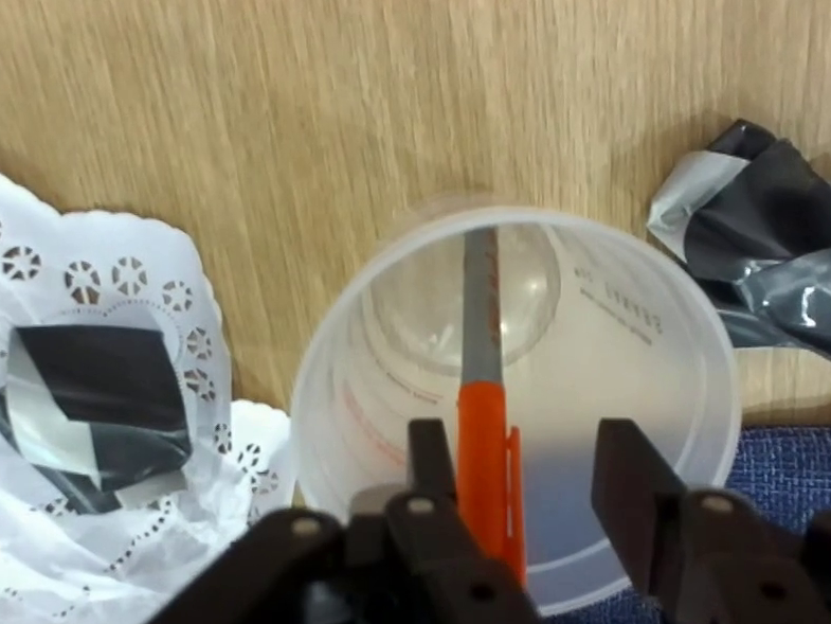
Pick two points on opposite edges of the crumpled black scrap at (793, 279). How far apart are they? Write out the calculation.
True span: about 5.5 cm
Endpoints: (768, 348), (830, 182)
Apparent span = sqrt((830 - 768)^2 + (348 - 182)^2) = 177 px
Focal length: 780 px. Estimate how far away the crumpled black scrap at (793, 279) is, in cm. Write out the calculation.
Distance from the camera = focal length * true span / apparent span = 780 * 5.5 / 177 = 24.2 cm
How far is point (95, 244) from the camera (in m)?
0.250
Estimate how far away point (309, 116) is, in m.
0.236
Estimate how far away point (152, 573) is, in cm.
27.6
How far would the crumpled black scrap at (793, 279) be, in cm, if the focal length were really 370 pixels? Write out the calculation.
Distance from the camera = focal length * true span / apparent span = 370 * 5.5 / 177 = 11.5 cm
